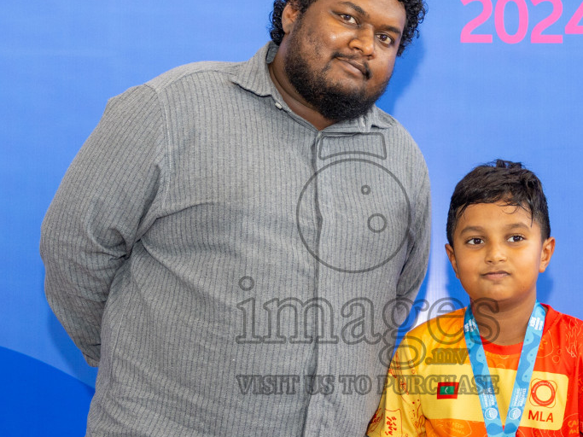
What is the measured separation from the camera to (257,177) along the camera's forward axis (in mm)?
1592

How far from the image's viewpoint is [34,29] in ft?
7.83

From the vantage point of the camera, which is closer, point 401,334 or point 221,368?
point 221,368

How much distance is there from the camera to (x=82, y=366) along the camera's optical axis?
2317mm

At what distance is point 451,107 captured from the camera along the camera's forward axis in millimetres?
2297

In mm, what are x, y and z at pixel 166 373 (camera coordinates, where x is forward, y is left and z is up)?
(1584, 237, -299)

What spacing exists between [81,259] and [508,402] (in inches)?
34.6

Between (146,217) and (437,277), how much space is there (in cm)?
97

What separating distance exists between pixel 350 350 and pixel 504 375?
0.99ft

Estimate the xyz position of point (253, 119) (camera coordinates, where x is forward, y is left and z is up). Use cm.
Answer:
(165, 7, 20)

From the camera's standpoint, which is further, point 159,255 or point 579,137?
point 579,137

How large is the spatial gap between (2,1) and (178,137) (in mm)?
1074

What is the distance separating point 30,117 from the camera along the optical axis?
7.79 ft

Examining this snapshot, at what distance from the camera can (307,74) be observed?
1631 mm

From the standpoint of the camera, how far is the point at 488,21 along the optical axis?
7.55 ft

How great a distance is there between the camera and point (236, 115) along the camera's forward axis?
1638mm

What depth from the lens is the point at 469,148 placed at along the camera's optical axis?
7.51 feet

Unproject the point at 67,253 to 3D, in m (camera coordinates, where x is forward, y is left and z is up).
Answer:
(1.66, 0.44, -0.07)

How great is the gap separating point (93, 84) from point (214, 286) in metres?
1.03

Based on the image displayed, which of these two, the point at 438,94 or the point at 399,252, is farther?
the point at 438,94

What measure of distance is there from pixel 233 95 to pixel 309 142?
0.18 meters
